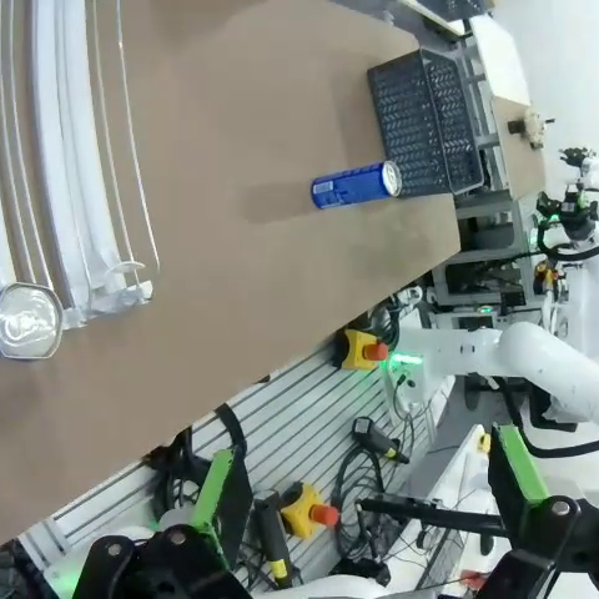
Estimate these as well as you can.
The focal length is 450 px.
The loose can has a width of 2.0 in.
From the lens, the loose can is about 25.1 in away.
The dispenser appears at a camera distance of 13.6 in.
